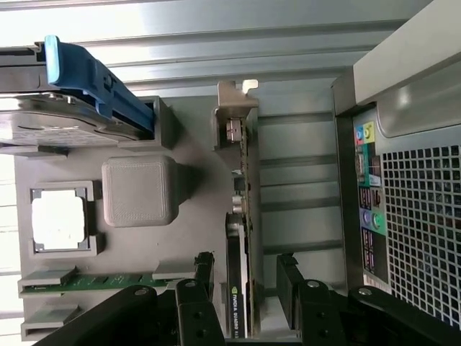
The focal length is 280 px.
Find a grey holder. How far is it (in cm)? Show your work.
Pixel: (145, 187)
Edge pixels: (144, 155), (147, 225)
Size in pixels = √((147 - 144)² + (225 - 155)²) = 70 px
Physical size ≈ 2.9 cm
Depth = focal length × physical size / size in pixels = 280 × 2.9 / 70 = 11.6 cm
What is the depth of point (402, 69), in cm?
15.1
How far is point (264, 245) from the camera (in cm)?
26.1
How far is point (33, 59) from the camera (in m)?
0.103
